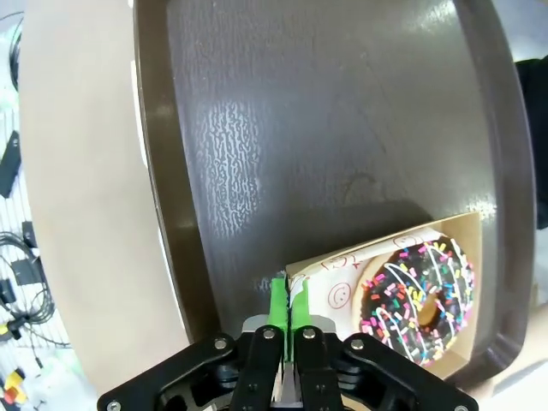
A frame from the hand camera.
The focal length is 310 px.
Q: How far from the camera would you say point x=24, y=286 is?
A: Approximately 55.1 cm.
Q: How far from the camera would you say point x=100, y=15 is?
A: Approximately 37.1 cm.
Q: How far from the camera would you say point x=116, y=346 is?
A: Approximately 43.5 cm.
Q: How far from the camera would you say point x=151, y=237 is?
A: Approximately 41.8 cm.
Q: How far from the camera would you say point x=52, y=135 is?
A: Approximately 39.1 cm.
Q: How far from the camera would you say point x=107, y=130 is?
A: Approximately 39.6 cm.
